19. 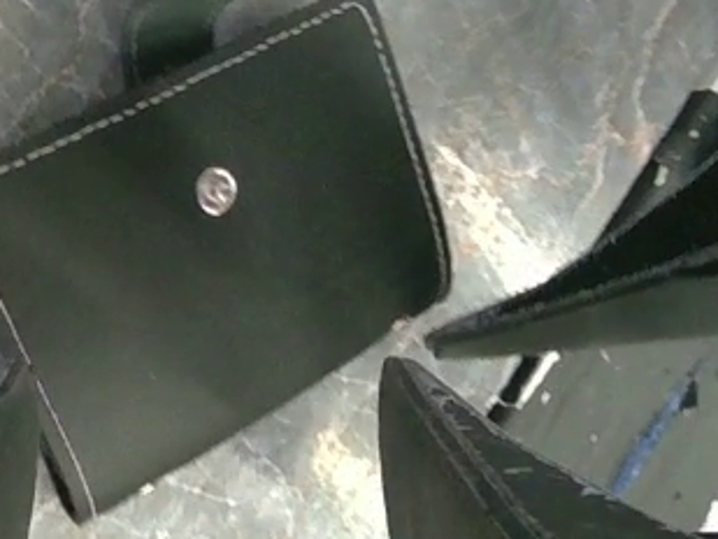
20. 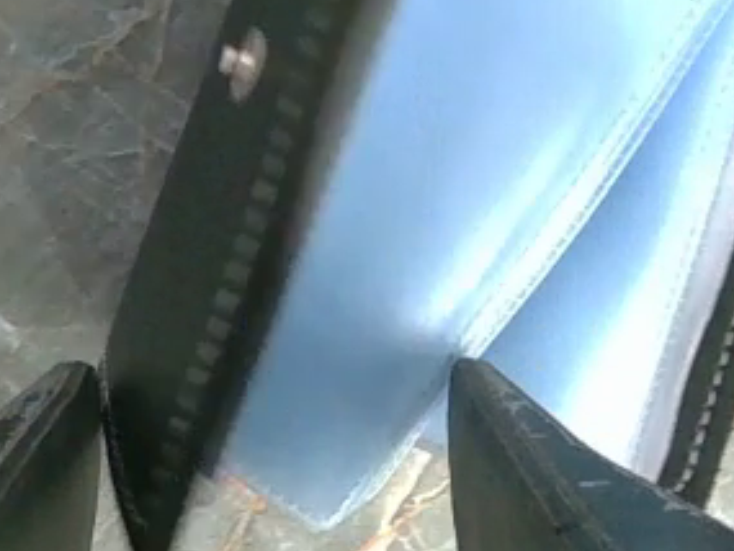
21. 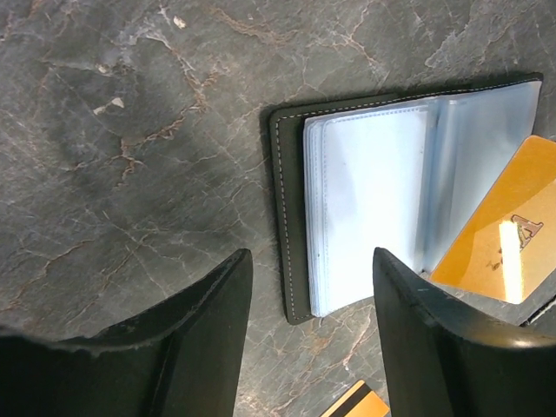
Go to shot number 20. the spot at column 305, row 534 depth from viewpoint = 19.6 cm
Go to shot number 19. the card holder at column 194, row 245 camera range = 19.8 cm
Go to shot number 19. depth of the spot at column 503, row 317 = 23.3 cm
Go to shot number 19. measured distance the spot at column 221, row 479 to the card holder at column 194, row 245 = 6.5 cm
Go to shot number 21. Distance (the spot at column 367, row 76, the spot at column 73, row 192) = 11.7 cm
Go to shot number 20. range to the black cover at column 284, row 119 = 11.4 cm
